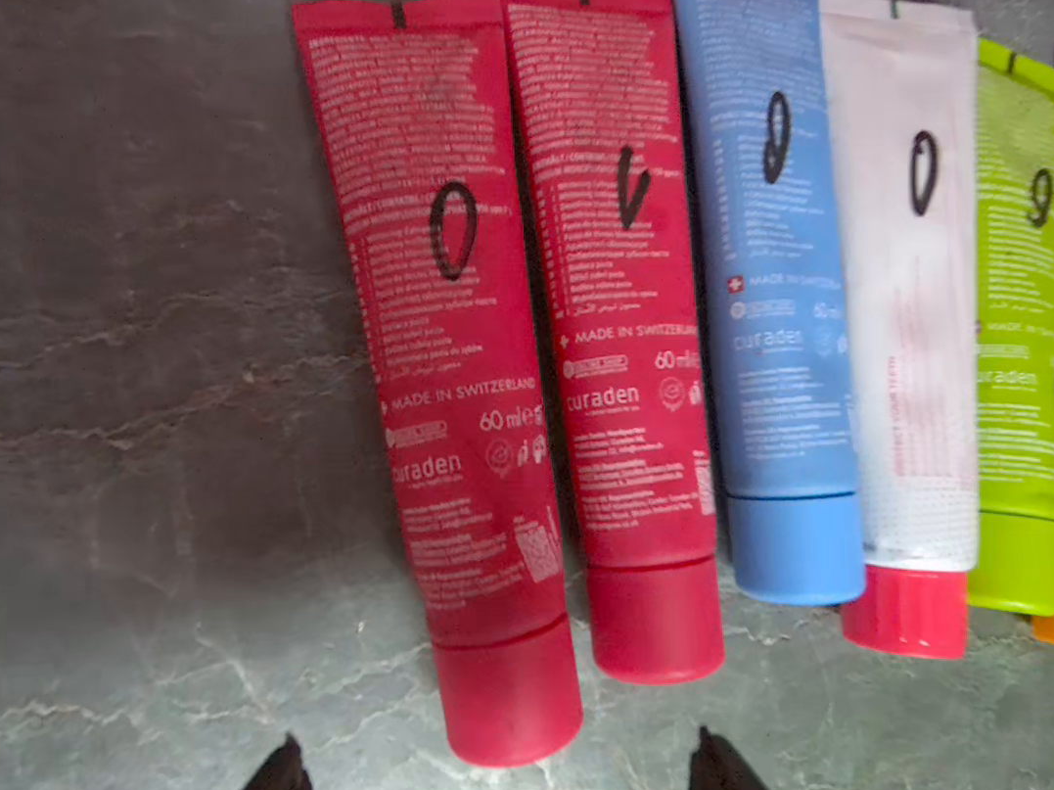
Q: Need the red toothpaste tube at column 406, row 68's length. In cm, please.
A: 14.9 cm.
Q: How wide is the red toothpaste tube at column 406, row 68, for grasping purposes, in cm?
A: 3.4 cm.
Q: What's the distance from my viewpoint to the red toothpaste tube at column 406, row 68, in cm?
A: 13.7 cm.
